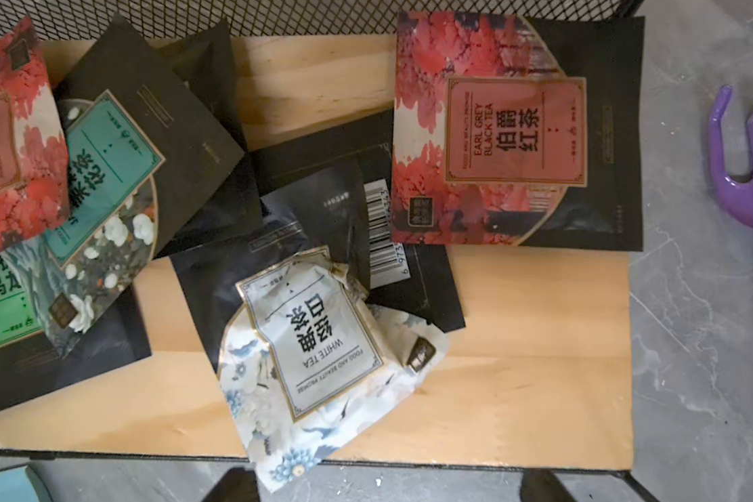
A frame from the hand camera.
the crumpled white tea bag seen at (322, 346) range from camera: 15 cm.
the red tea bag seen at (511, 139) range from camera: 17 cm.
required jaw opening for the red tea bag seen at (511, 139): 9 cm.
